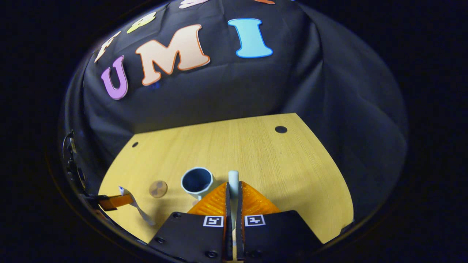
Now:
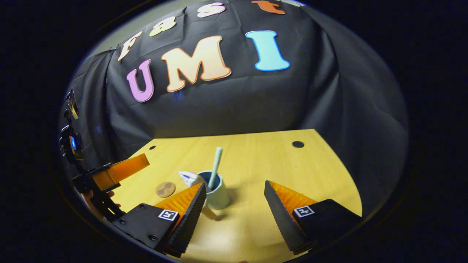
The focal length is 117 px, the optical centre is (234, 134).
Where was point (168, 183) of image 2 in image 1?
[159, 182]
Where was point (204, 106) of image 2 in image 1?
[182, 95]
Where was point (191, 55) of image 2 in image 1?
[167, 46]
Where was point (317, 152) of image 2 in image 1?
[300, 137]
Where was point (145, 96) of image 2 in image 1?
[120, 93]
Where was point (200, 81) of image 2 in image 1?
[177, 71]
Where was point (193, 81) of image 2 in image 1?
[169, 72]
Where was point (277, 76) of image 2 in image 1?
[259, 62]
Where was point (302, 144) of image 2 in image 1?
[285, 129]
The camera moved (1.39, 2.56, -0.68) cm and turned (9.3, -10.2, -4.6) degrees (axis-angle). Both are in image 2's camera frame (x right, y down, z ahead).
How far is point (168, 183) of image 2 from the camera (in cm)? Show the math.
In image 1: (159, 182)
Lens distortion: too large to triangulate
Estimated depth: about 33.7 cm
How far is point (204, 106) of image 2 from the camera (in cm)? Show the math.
In image 1: (182, 95)
Lens distortion: too large to triangulate
Estimated depth: about 59.0 cm
